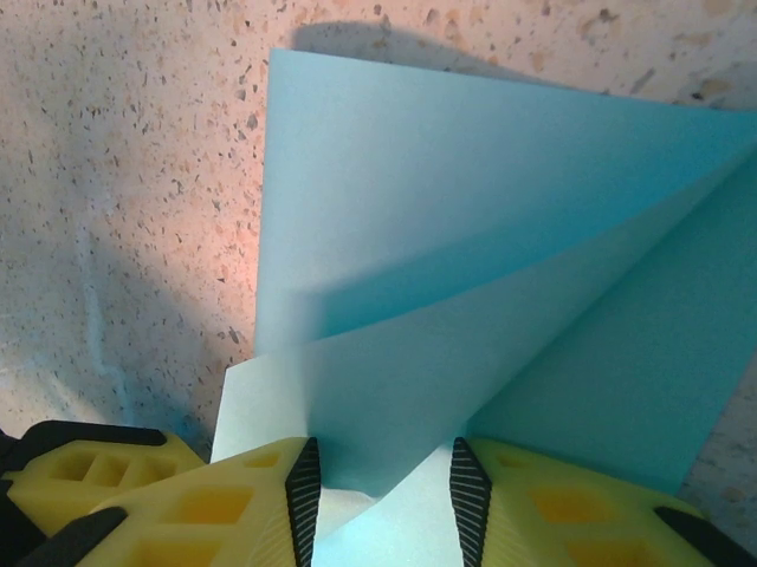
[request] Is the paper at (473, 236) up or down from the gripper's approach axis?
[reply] up
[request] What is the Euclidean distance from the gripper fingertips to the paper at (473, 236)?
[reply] 48 mm
